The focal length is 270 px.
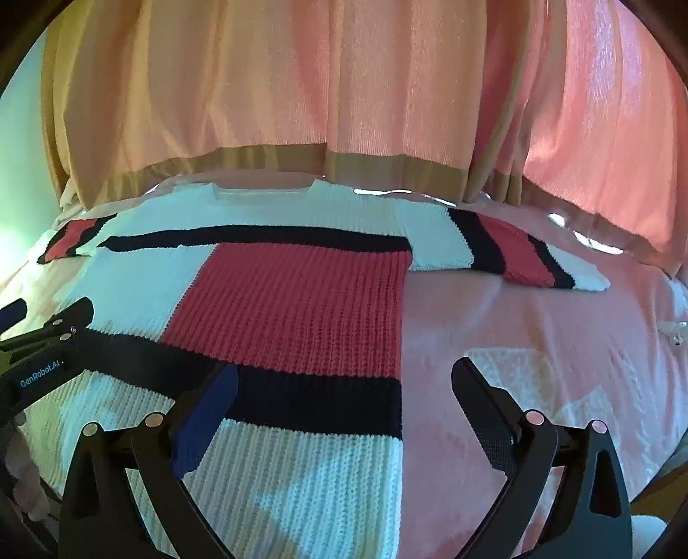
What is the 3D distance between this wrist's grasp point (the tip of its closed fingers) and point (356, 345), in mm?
87

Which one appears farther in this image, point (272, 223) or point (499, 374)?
point (272, 223)

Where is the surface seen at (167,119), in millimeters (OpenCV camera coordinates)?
(-350, -340, 361)

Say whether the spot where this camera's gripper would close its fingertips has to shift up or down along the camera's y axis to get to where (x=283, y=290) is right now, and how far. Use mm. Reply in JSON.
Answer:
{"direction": "up", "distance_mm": 36}

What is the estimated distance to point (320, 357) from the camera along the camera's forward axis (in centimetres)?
20.6

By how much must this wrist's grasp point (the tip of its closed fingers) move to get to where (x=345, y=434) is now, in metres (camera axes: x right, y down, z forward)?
(0.001, 0.063, 0.032)

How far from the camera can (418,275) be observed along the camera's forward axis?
30.2cm

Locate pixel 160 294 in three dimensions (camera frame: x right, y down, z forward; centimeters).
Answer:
(-20.1, 0.6, 24.1)

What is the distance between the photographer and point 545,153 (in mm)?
398

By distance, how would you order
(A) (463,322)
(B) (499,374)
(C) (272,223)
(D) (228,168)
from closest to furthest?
(B) (499,374)
(A) (463,322)
(C) (272,223)
(D) (228,168)

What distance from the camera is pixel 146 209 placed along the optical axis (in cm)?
38.4

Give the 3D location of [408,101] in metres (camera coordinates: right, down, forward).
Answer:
(0.112, -0.321, 0.360)

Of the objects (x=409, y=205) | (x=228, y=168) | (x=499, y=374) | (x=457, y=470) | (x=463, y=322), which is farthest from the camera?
(x=228, y=168)

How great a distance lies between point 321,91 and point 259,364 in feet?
1.515

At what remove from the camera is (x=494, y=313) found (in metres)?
0.262

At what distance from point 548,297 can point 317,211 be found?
1.184 ft

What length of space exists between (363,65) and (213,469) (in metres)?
0.517

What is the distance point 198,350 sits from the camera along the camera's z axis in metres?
0.201

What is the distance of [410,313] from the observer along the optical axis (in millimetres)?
260

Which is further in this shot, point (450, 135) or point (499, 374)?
point (450, 135)

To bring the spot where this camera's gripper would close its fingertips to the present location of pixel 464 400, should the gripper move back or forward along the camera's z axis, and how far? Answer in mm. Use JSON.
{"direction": "back", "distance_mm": 40}

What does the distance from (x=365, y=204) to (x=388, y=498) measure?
0.390m

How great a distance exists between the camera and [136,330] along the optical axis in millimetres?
205

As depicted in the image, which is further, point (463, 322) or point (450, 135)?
point (450, 135)

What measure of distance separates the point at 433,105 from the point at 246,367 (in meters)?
0.468

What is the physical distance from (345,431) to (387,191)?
0.434m

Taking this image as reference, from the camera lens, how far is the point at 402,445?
6.08 inches
